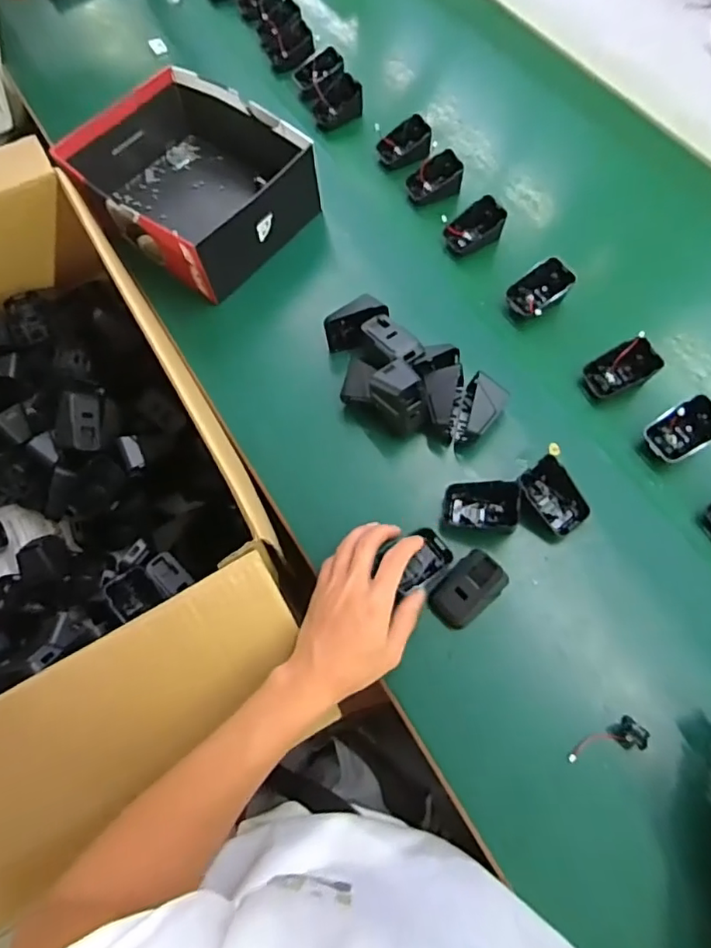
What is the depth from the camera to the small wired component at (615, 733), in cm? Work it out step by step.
Edges: (567, 754), (649, 739)
Real span across the line of sight ≈ 6.6 cm
Span in the image = √((649 - 567)² + (754 - 739)²) = 83 px
Focal length ≈ 560 px
Distance = focal length · real span / span in the image = 560 · 6.6 / 83 = 44.5 cm
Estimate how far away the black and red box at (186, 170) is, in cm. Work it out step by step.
Edges: (126, 93), (273, 256)
Real span across the line of sight ≈ 25.8 cm
Span in the image = √((273 - 126)² + (256 - 93)²) = 219 px
Distance = focal length · real span / span in the image = 560 · 25.8 / 219 = 66.0 cm
